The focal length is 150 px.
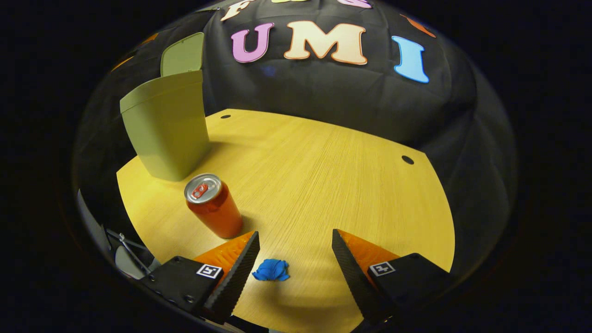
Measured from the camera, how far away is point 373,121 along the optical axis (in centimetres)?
52.9

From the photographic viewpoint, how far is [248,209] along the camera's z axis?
0.26 m

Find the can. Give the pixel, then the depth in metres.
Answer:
(214,205), 0.157 metres

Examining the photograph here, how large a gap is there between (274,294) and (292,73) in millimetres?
779

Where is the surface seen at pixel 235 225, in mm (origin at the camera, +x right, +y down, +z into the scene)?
(-85, 75, 207)

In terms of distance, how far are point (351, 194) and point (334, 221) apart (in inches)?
3.33

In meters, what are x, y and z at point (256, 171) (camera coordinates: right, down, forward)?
(-0.083, -0.026, 0.342)

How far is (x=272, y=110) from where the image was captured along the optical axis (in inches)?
26.42

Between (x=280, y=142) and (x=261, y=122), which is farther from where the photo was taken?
(x=261, y=122)

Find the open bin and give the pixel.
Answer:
(163,125)

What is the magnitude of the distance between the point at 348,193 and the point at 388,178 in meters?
0.15

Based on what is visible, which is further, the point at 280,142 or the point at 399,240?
the point at 280,142

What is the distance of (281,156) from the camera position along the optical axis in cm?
39.1

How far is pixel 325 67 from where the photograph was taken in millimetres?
433

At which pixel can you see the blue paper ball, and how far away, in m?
[271,270], 0.169 m

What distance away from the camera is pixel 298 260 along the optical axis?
194 millimetres

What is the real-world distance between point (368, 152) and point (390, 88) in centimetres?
33.6

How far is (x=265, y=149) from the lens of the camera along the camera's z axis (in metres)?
0.41

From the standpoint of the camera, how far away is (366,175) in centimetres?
34.6

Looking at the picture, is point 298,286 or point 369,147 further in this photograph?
point 369,147
